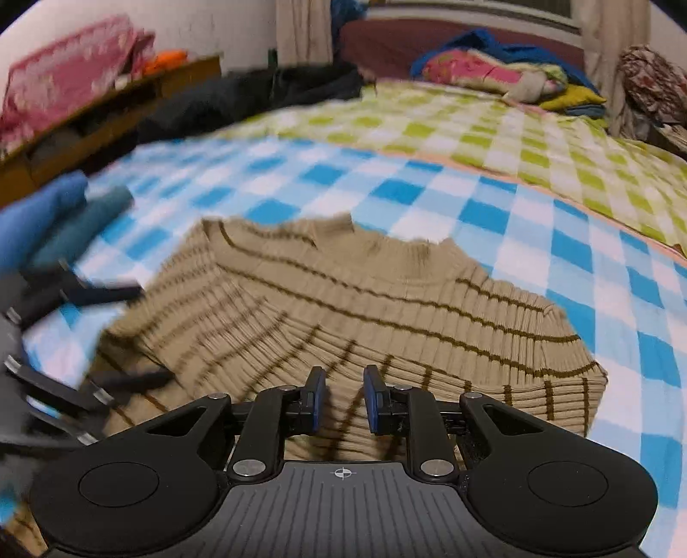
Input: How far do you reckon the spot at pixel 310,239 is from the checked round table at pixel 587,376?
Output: I don't see the checked round table anywhere in the frame.
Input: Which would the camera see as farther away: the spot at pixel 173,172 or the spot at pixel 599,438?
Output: The spot at pixel 173,172.
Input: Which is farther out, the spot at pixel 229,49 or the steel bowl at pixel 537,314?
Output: I don't see the steel bowl anywhere in the frame.
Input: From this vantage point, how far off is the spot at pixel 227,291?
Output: 23.9 cm.
